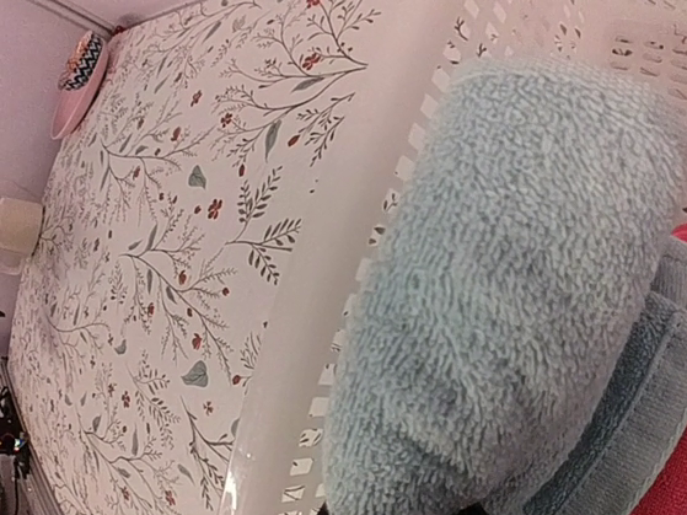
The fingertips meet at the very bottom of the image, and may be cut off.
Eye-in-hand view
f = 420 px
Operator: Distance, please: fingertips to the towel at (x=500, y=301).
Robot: ~5.7 cm
